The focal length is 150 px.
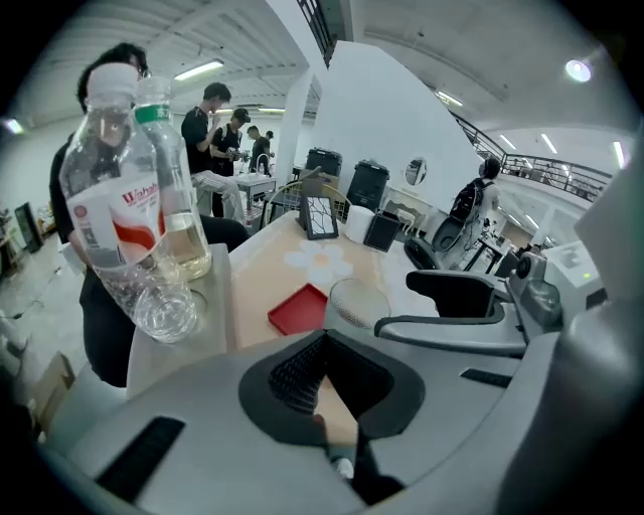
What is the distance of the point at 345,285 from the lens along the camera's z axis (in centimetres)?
18.9

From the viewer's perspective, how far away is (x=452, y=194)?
2.121 metres

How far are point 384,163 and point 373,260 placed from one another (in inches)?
97.94

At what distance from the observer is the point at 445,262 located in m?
1.417

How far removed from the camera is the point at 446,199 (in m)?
2.191

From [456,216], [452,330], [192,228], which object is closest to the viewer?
[452,330]

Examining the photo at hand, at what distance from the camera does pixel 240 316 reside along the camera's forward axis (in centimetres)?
21.7

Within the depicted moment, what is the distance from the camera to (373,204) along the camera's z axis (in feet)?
7.258

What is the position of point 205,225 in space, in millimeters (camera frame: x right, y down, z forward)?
(-452, -116, 504)

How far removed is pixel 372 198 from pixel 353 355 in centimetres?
241.8

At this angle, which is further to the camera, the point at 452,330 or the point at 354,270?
the point at 354,270

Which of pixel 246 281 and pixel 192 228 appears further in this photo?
pixel 246 281

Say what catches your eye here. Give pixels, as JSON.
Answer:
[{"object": "cup", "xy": [358, 303]}]

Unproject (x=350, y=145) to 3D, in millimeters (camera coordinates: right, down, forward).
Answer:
(477, -1795, 2125)

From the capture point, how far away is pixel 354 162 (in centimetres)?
224.3

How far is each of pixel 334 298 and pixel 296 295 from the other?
0.386ft

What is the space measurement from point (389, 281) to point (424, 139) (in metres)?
2.893

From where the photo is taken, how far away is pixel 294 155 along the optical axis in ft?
6.281
